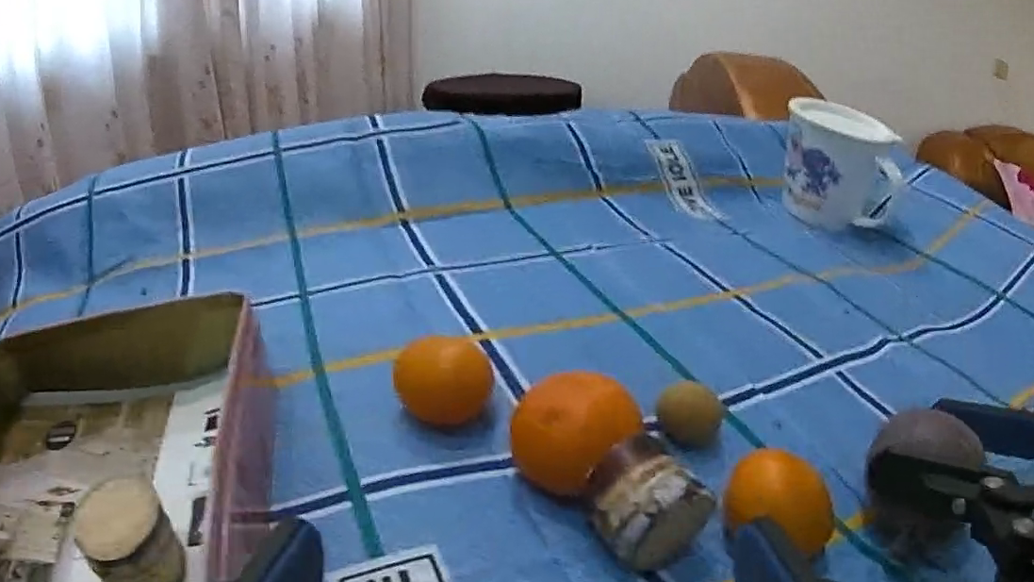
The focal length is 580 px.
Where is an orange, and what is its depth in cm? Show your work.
Position in the image: (570, 420)
Edge pixels: (523, 475), (613, 379)
Span in pixels = sqrt((613 - 523)^2 + (475 - 379)^2) = 132 px
Physical span ≈ 4.5 cm
Depth = focal length * physical span / span in pixels = 580 * 4.5 / 132 = 19.8 cm
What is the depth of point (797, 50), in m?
2.06
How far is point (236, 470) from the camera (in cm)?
15.5
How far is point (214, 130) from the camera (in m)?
1.17
